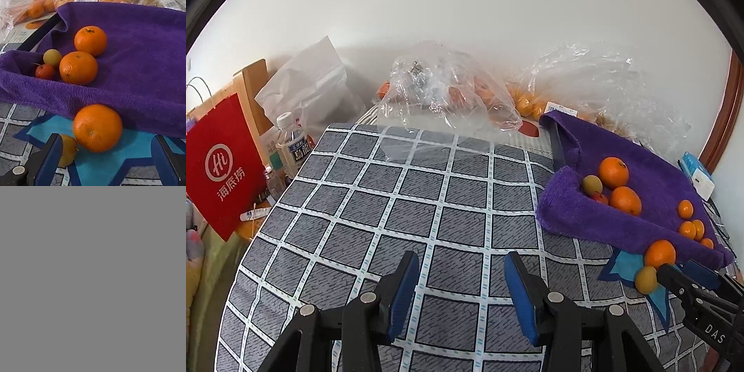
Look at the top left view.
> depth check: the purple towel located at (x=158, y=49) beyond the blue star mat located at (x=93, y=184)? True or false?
True.
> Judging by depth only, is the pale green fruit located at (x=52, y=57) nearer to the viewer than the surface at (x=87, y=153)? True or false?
False.
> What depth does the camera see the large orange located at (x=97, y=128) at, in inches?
4.9 inches.
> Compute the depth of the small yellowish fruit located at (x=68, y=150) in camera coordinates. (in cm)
12.9 centimetres.
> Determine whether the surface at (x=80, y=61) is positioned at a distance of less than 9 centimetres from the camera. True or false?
False.
